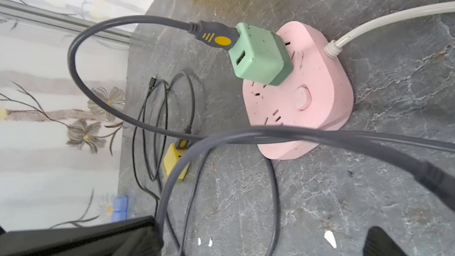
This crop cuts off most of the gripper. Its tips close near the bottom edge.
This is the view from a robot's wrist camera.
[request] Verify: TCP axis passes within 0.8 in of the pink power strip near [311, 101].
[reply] no
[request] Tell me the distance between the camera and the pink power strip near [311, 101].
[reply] 8.2 in
